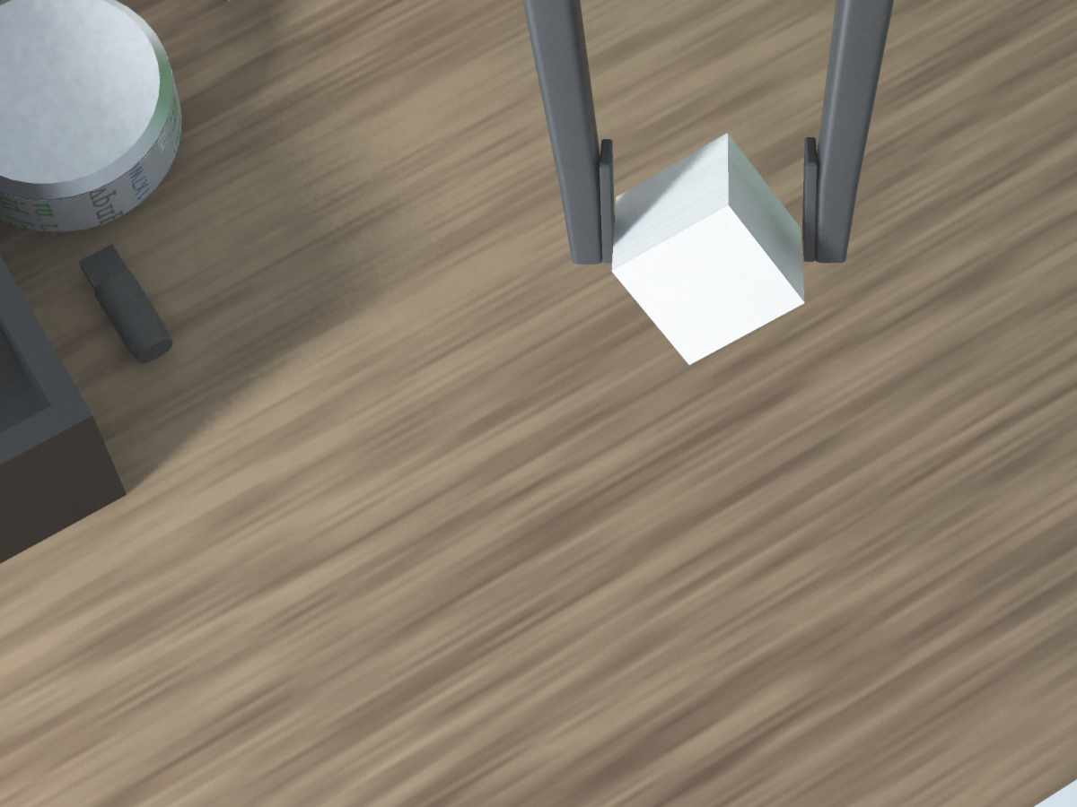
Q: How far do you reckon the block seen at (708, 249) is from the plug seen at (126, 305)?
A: approx 39.5 centimetres
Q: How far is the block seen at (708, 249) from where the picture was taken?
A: That's 50.6 centimetres.
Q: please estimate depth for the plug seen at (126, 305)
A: The camera is 85.7 centimetres from the plug seen at (126, 305).
